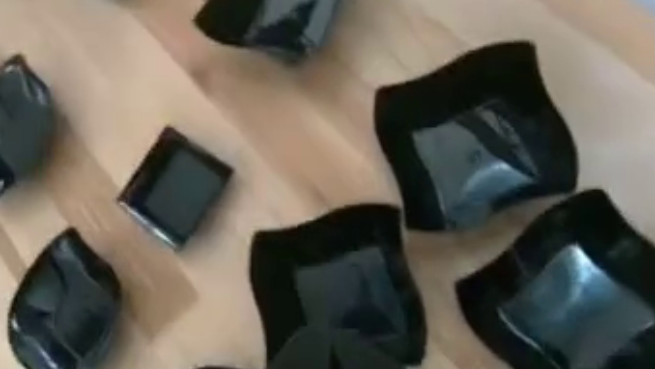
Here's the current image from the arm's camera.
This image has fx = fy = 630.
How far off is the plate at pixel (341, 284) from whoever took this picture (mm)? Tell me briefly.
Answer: Looks like 355 millimeters.
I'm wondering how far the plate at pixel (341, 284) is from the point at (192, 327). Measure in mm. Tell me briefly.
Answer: Straight line: 107 millimeters.
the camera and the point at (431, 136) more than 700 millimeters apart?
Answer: no
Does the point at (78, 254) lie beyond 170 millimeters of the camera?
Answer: yes
